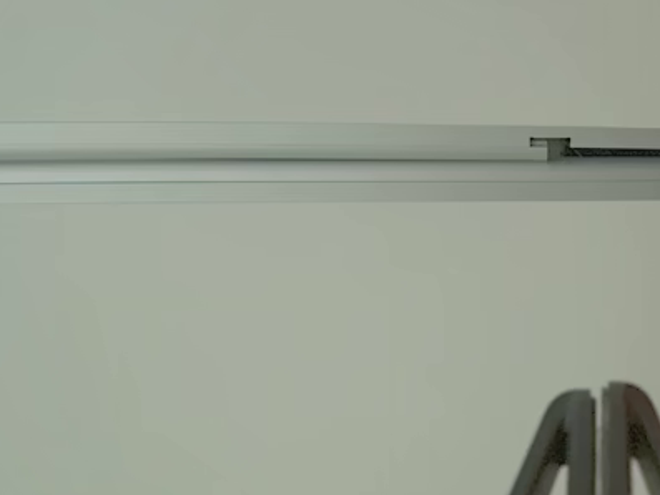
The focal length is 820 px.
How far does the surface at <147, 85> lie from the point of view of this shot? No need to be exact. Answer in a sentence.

The depth of the surface at <147, 85> is 0.76 meters.

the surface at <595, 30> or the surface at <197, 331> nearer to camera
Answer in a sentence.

Checking the surface at <595, 30> against the surface at <197, 331>, the one with less depth is the surface at <595, 30>.

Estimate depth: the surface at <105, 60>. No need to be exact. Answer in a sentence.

The z-distance from the camera to the surface at <105, 60> is 0.76 meters.

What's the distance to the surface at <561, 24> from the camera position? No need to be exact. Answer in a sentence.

The estimated depth of the surface at <561, 24> from the camera is 0.65 meters.

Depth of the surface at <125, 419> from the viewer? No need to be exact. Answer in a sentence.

Relative to the camera, the surface at <125, 419> sits at a depth of 0.90 meters.

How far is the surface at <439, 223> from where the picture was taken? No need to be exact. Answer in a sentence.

The depth of the surface at <439, 223> is 0.74 meters.

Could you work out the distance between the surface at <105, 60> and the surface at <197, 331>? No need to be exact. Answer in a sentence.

A string stretched from the surface at <105, 60> to the surface at <197, 331> would measure 0.26 meters.

